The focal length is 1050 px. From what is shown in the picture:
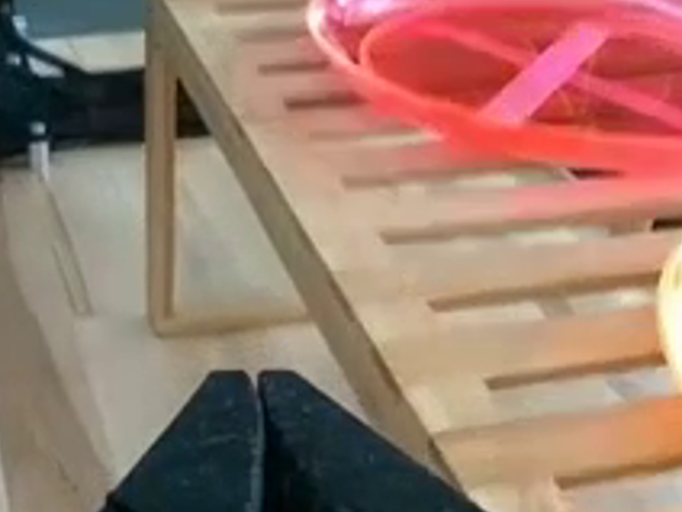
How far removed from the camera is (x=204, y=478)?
78mm

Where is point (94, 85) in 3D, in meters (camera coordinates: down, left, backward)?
(-0.110, 0.159, -0.656)

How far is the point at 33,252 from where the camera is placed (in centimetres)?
52.1

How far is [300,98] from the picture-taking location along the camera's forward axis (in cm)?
31.4

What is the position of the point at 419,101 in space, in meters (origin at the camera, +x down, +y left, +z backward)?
(-0.040, -0.019, -0.280)

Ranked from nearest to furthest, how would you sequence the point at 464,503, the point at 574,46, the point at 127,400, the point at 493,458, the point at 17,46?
1. the point at 464,503
2. the point at 493,458
3. the point at 574,46
4. the point at 127,400
5. the point at 17,46

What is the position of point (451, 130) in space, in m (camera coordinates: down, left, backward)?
(-0.033, -0.027, -0.279)

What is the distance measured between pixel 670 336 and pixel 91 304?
34.4 centimetres

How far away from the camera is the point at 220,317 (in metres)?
0.492

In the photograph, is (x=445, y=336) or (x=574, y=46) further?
(x=574, y=46)

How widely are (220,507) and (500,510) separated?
113 millimetres

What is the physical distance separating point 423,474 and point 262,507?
0.013 meters

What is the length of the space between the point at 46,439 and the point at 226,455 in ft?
1.153

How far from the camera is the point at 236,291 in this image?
20.04 inches

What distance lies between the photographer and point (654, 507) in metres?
0.184

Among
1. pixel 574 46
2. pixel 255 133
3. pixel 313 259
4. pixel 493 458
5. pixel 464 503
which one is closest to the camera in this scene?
pixel 464 503

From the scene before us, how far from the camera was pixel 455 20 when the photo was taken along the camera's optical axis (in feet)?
1.139

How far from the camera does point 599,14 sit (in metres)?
0.366

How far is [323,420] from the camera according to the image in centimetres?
9.3

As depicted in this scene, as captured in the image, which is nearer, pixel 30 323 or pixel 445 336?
pixel 445 336

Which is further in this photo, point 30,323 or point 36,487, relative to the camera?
point 30,323

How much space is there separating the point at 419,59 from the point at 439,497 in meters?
0.259

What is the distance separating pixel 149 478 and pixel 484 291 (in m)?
0.162
